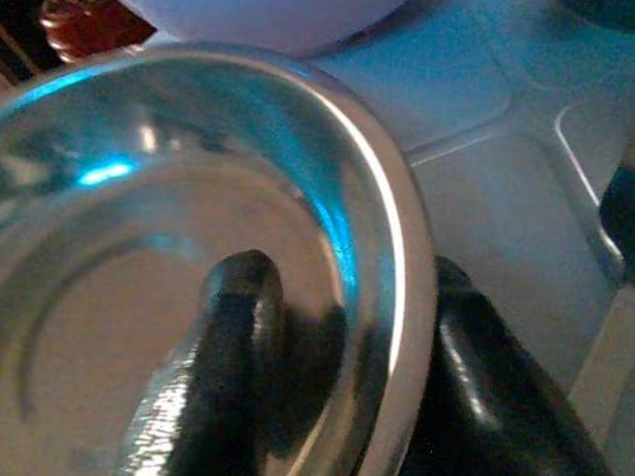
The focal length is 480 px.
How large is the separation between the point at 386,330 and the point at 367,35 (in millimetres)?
138

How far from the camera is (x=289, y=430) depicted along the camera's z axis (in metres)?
0.095

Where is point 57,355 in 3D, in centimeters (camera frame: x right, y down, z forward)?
(-7.1, 3.2, 12.6)

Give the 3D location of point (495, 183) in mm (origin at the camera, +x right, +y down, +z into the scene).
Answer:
(43, -13, 118)

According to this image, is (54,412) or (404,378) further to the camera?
(54,412)

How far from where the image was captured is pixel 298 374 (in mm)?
102

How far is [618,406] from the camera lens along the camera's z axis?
0.079 metres

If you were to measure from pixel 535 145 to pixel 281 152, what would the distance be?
2.53 inches

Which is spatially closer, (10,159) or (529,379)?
(529,379)

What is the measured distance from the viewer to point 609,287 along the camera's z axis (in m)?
0.093

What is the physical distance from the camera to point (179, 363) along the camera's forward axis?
0.065m

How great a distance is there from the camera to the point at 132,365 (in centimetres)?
11.6

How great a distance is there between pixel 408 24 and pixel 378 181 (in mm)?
99

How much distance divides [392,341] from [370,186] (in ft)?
0.102

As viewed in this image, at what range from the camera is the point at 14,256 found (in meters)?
0.145

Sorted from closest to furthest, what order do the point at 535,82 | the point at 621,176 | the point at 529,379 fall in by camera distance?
the point at 529,379 → the point at 621,176 → the point at 535,82

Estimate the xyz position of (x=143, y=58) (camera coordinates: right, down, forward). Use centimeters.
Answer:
(-4.9, -5.0, 13.3)

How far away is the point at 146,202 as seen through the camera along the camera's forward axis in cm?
14.7

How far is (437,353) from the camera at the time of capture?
0.219 feet

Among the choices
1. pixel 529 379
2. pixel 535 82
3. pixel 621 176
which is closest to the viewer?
pixel 529 379

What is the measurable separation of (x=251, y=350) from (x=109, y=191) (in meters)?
0.106

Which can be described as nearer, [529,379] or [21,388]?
[529,379]

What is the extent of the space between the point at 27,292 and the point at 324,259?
9.5 cm
